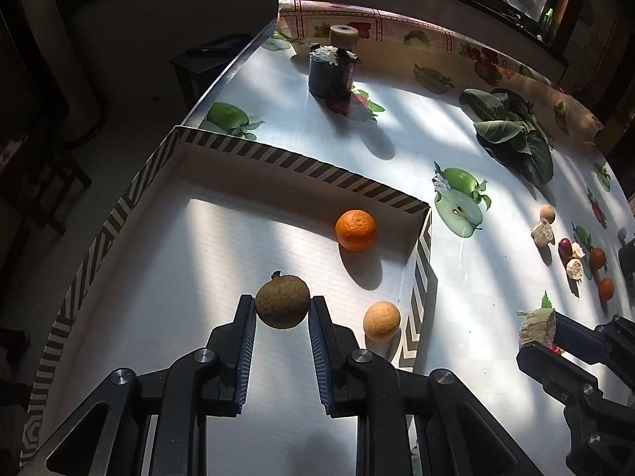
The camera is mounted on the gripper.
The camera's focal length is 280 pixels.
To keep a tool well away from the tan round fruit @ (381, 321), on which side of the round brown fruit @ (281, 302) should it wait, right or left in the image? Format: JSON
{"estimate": "left"}
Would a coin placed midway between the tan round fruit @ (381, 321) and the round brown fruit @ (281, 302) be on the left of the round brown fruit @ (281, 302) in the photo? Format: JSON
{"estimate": "no"}
